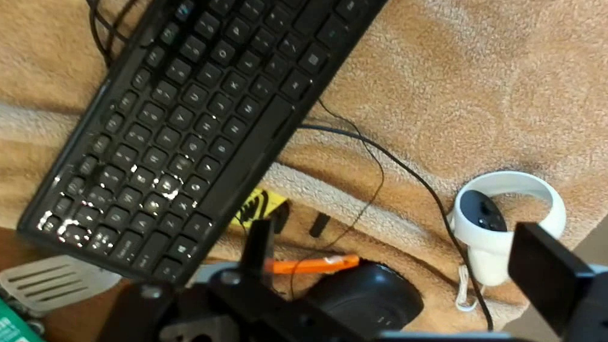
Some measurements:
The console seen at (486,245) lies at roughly 16.3 in from the camera.
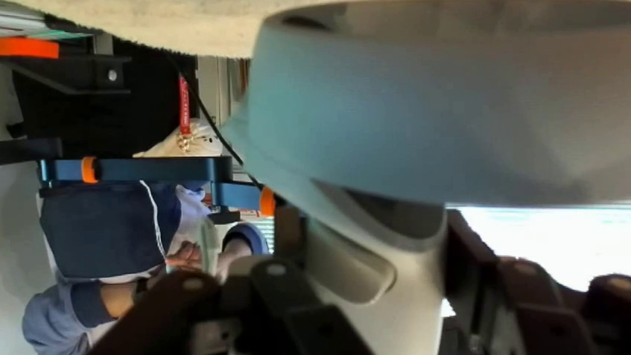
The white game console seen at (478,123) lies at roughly 4.0 in from the camera.
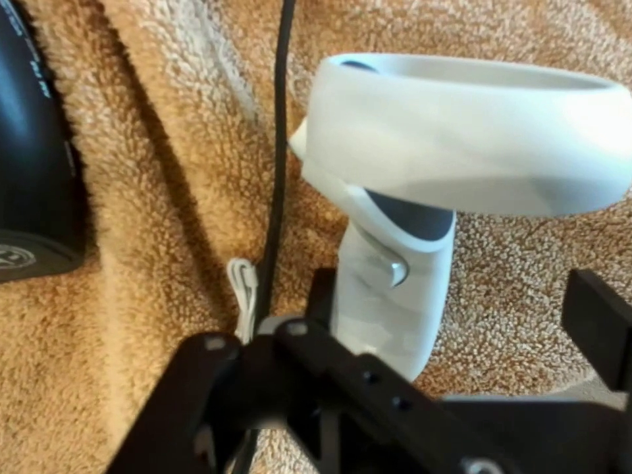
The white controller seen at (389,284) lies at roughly 6.1 in from the camera.
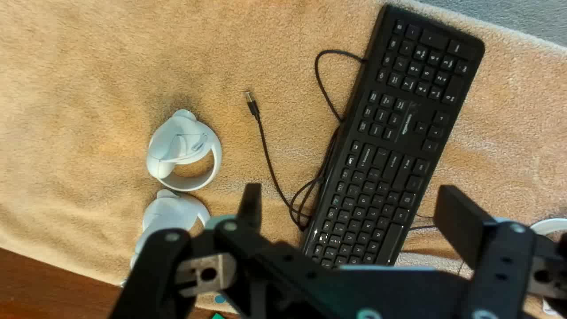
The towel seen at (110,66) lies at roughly 15.9 in from the camera.
